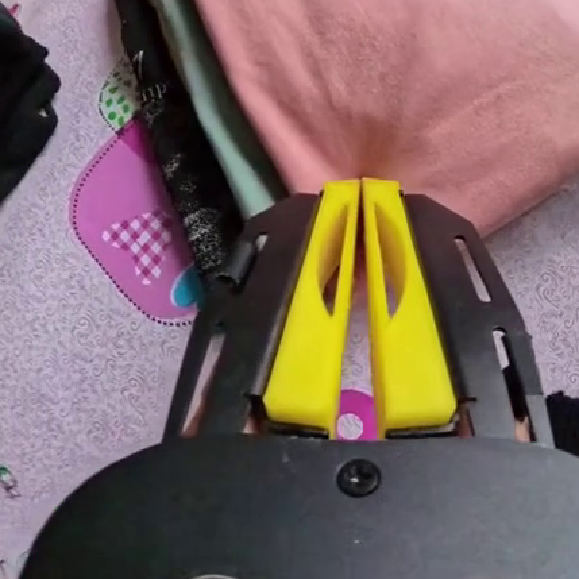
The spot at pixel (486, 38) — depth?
16.9cm
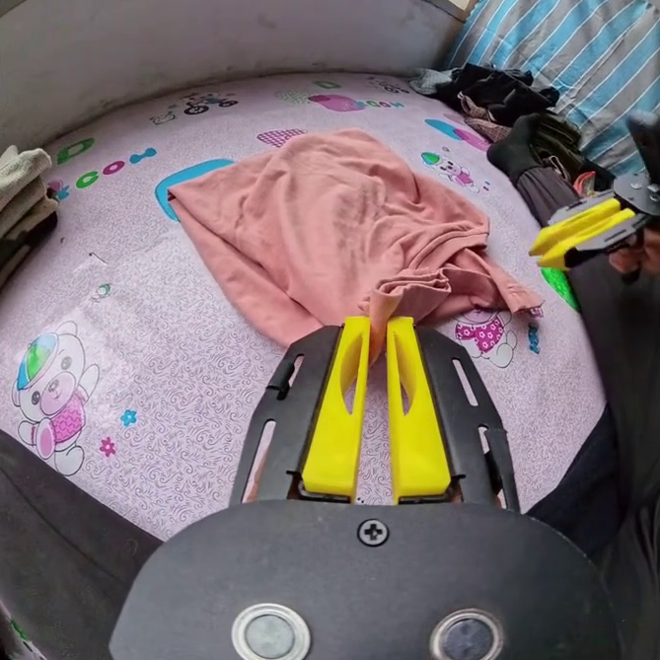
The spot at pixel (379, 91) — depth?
82.1cm
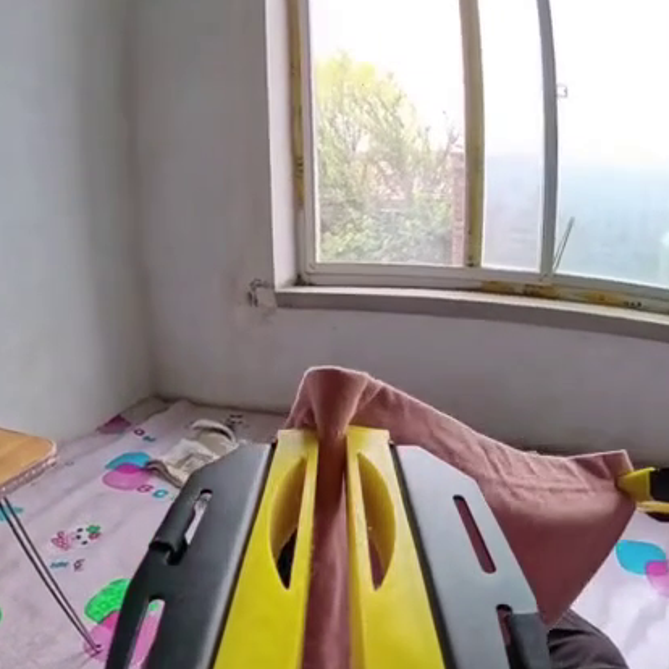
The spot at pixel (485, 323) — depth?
152.6cm
